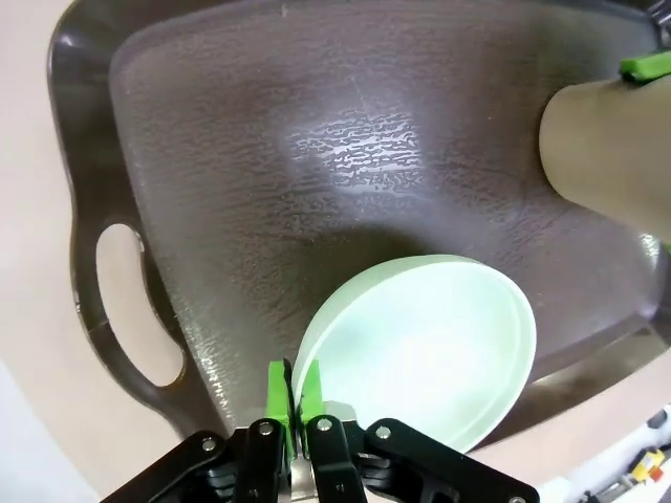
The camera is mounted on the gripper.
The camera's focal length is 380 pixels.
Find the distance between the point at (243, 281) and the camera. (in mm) roughly 178 millimeters
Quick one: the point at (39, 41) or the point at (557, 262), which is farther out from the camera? the point at (557, 262)
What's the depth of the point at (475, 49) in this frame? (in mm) roughly 153 millimeters
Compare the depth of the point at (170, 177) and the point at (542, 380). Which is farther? the point at (542, 380)
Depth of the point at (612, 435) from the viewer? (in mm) roughly 298 millimeters
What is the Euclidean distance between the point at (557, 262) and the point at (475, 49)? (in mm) roughly 128 millimeters
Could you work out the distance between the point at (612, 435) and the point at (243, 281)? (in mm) roughly 413 millimeters
